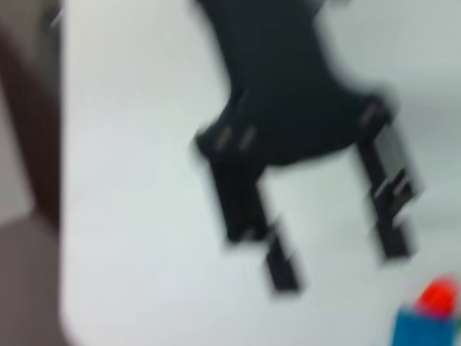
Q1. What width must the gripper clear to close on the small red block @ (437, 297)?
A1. 1.8 centimeters

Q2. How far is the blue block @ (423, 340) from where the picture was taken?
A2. 38.4 centimeters

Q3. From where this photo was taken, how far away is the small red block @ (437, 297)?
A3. 39.5 centimeters

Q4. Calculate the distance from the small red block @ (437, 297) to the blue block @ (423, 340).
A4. 2.4 centimeters

